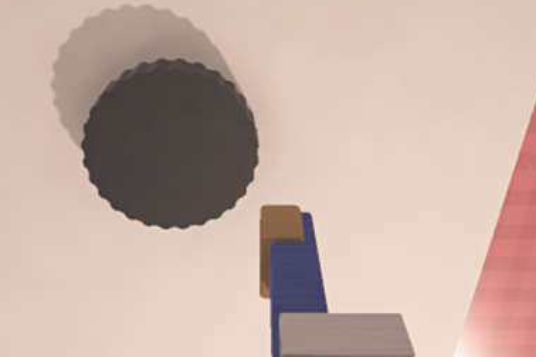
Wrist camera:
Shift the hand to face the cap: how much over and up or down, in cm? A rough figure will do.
Right: 1 cm, up: 1 cm.
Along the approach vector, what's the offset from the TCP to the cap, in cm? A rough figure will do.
~3 cm.
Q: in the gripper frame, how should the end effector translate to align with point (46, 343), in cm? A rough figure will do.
Left: 4 cm, down: 7 cm.
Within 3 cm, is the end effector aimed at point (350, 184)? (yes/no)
No.
